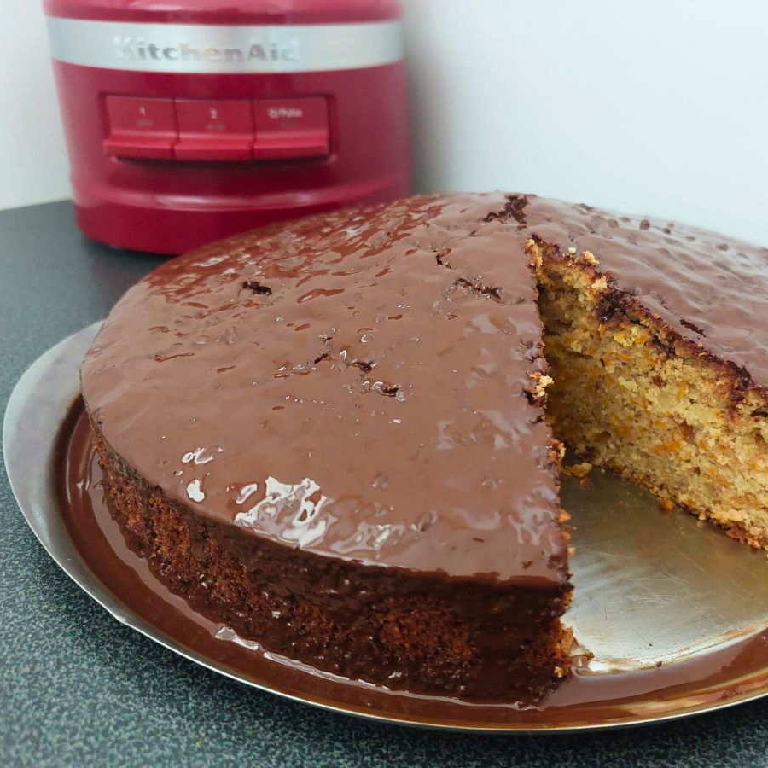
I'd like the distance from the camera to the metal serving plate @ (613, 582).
13.5 inches
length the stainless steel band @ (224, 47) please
6.0 inches
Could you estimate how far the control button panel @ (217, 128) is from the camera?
17.9 inches
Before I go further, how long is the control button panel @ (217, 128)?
3.8 inches
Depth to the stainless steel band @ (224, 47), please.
17.4 inches
